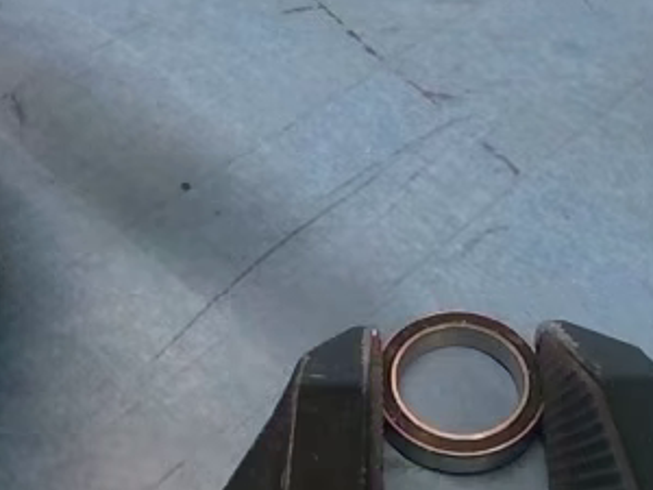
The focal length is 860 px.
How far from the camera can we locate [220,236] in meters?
0.121

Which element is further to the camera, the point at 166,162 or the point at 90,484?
the point at 166,162

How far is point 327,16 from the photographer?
0.158 m

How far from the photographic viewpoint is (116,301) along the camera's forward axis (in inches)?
4.45

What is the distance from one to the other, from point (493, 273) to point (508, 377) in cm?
1.9

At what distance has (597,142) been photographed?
0.136 metres

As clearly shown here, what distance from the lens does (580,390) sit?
8.4cm

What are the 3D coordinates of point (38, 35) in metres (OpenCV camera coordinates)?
(-0.051, -0.037, 0.154)

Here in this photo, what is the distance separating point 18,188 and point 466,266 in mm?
66

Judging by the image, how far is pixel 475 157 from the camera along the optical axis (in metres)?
0.133

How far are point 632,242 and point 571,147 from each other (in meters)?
0.021

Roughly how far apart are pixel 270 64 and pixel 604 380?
88 millimetres

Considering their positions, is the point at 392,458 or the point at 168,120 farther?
the point at 168,120

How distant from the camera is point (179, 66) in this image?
5.83 inches

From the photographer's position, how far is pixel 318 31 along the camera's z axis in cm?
15.5

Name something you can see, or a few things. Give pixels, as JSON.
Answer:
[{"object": "small loose ring", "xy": [458, 386]}]

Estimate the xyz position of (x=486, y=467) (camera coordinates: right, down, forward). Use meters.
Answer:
(0.018, 0.025, 0.095)
